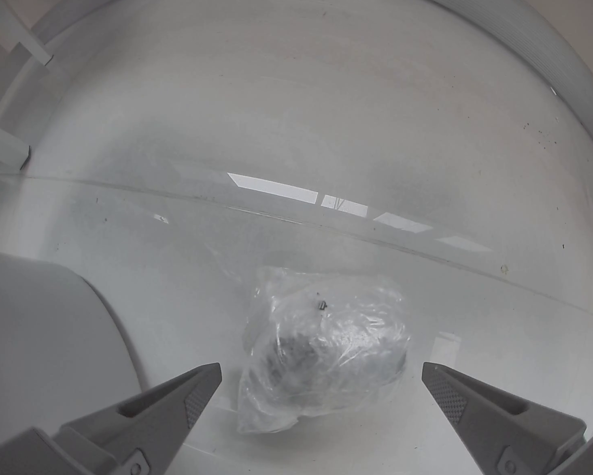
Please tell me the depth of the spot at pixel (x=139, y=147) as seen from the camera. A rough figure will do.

Looks like 0.14 m.

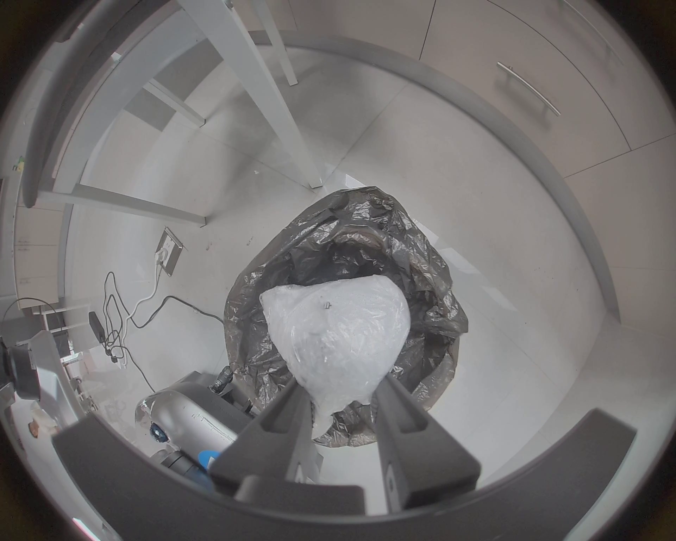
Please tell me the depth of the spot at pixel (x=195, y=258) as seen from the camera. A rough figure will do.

Looks like 0.43 m.

